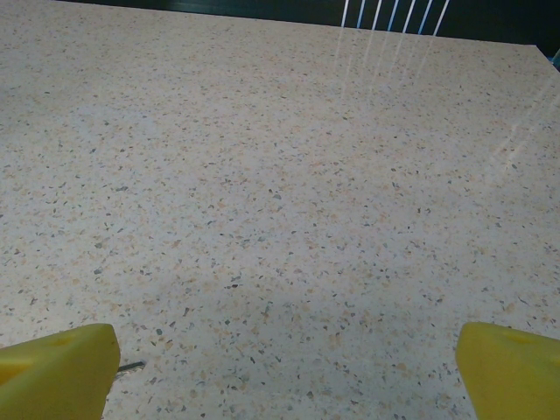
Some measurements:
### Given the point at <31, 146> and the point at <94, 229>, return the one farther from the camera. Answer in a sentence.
Of the two, the point at <31, 146> and the point at <94, 229>, the farther is the point at <31, 146>.

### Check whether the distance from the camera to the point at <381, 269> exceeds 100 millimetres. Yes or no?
Yes.

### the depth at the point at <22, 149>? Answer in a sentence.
In camera coordinates, the point at <22, 149> has a depth of 240 millimetres.

